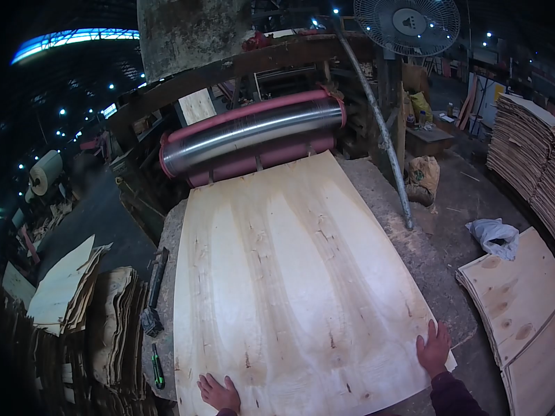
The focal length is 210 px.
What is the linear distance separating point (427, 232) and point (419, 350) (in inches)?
37.30

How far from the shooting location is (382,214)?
841 millimetres

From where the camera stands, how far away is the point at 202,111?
432.2 centimetres

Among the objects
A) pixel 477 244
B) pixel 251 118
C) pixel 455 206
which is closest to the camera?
pixel 251 118

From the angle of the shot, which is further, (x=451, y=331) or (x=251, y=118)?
(x=251, y=118)

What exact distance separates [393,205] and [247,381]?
0.909 metres

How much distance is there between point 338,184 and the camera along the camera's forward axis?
1.002m

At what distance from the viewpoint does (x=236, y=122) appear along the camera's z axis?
114.3cm

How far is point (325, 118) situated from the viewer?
116.2 cm

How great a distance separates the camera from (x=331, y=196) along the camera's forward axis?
0.961 m

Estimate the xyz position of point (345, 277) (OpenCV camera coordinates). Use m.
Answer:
(0.220, 0.233, 0.656)

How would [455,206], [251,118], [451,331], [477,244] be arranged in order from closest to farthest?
1. [451,331]
2. [251,118]
3. [477,244]
4. [455,206]

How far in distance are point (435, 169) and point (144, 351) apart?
2.428 meters

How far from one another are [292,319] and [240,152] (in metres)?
0.990

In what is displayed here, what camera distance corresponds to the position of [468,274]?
3.403ft

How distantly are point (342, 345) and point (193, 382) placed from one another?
49.6 cm

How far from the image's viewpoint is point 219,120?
119.4 centimetres

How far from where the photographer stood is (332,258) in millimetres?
721

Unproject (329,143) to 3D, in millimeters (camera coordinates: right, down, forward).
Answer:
(368, -467, 1452)

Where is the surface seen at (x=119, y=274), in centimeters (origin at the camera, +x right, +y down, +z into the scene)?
(-112.0, 44.7, 113.2)

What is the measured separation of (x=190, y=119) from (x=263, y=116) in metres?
3.830

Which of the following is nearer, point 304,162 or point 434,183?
point 304,162

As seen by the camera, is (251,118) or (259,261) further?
(251,118)
